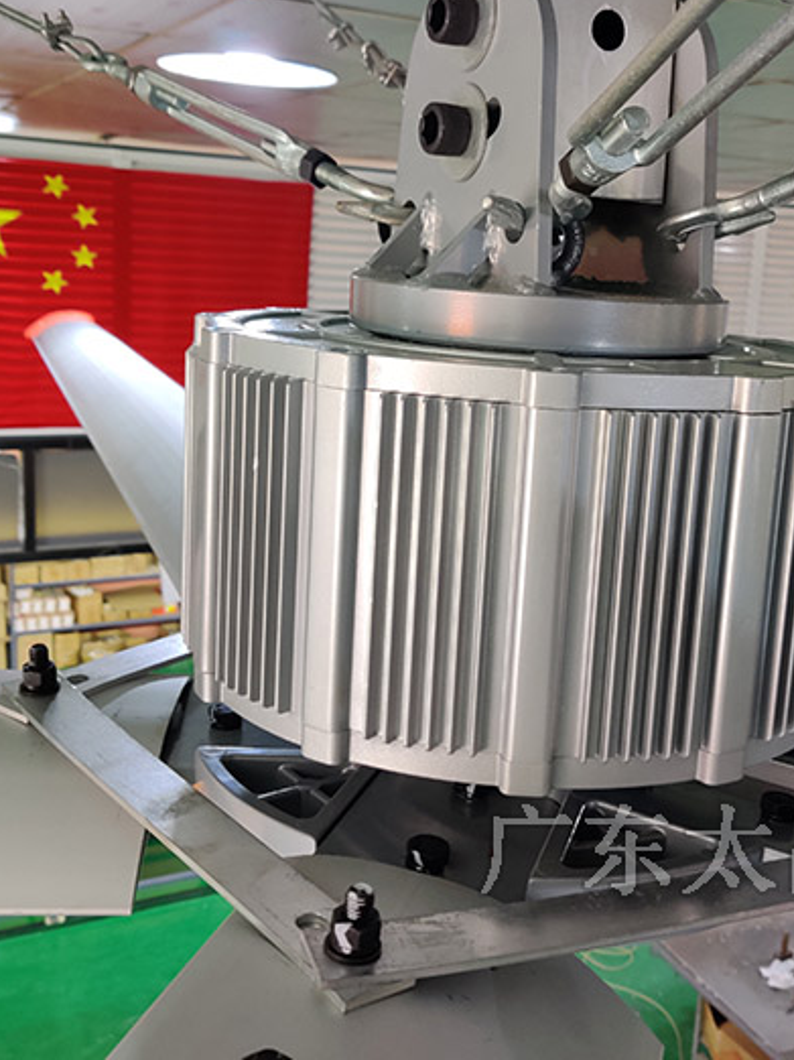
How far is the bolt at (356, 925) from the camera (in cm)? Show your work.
Edges: (356, 883), (356, 968)
Actual size ≈ 2.9 cm
Apparent size = 968 - 883 = 85 px
Focal length ≈ 1270 px
Distance = focal length * actual size / apparent size = 1270 * 2.9 / 85 = 43.3 cm
